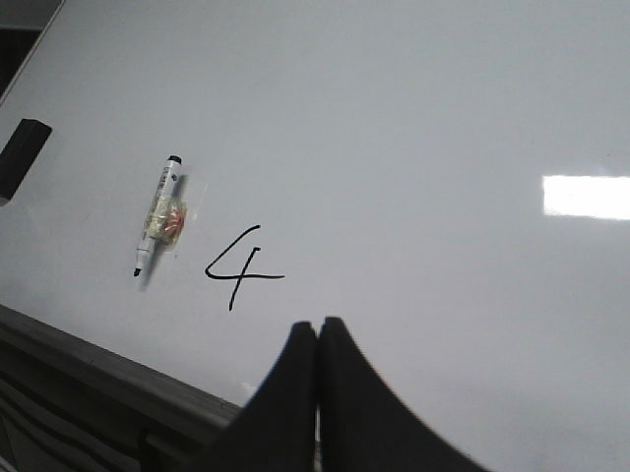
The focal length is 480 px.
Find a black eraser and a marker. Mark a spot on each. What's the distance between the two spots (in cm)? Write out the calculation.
Black eraser: at (31, 133), depth ≈ 71.0 cm
Marker: at (156, 215), depth ≈ 47.9 cm
Difference in the image plane ≈ 28.6 cm
Depth difference = 71.0 − 47.9 = 23.1 cm
Total distance = √(difference in the image plane² + depth difference²) = √(28.6² + 23.1²) = 36.8 cm
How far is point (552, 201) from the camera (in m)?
0.313
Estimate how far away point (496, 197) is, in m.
0.334
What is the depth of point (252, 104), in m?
0.516
